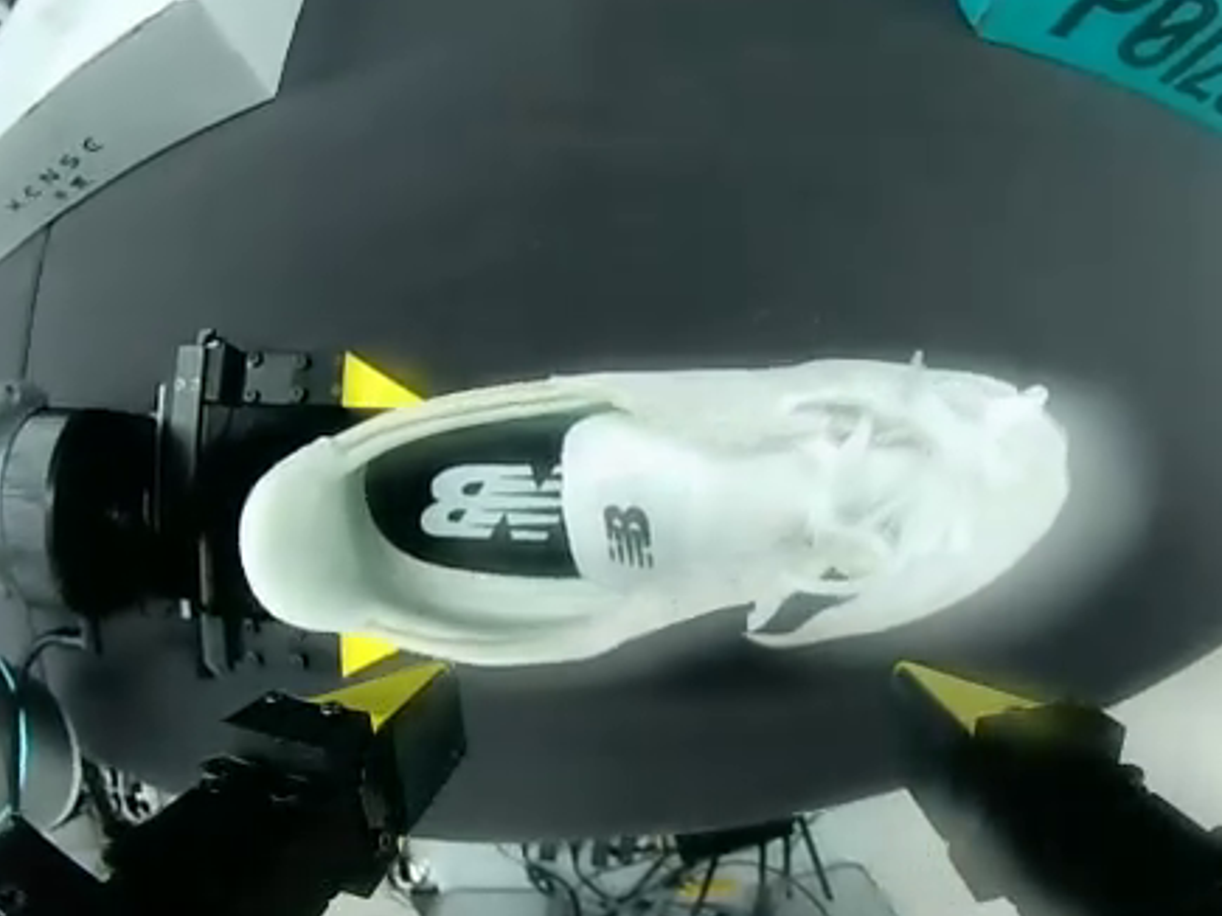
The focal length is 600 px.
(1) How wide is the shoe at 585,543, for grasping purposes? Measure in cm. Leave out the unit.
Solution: 7.3
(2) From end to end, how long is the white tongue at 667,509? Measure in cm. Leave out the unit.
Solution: 6.5
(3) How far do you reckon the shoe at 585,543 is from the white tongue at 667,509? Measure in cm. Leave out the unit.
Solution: 2.4
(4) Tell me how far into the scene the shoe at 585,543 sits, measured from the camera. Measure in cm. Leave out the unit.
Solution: 15.9
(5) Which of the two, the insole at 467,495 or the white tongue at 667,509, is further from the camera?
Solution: insole
